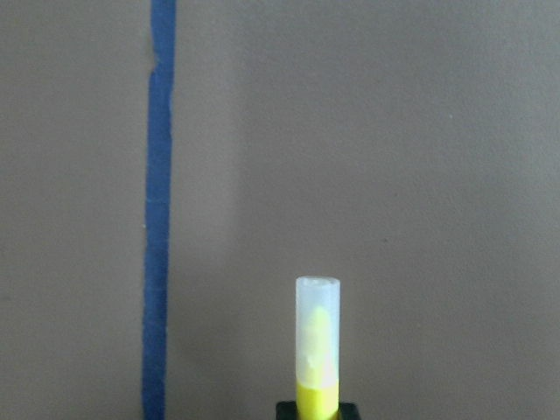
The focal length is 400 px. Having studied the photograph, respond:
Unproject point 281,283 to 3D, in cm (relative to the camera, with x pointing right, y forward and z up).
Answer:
(0.0, 16.7, -3.1)

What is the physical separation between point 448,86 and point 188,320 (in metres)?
0.143

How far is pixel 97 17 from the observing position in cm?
16.4

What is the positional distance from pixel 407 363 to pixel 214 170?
113 mm

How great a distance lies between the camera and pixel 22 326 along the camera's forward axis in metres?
0.169

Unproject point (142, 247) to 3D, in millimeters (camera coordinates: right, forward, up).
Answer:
(-57, 167, -16)

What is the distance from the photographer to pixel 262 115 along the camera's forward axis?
0.165 m

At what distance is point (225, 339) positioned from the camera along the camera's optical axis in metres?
0.168

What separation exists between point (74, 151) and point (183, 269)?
66 millimetres

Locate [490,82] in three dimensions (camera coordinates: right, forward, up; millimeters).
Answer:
(85, 163, 51)

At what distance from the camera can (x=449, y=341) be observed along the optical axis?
0.167 meters

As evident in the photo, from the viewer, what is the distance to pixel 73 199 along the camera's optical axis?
0.547ft

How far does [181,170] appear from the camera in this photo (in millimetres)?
166

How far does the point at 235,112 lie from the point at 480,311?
0.425 feet

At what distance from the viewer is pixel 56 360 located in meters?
0.169

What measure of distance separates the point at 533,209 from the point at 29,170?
0.208 meters

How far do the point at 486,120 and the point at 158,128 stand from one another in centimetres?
13.3

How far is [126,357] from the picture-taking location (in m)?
0.169
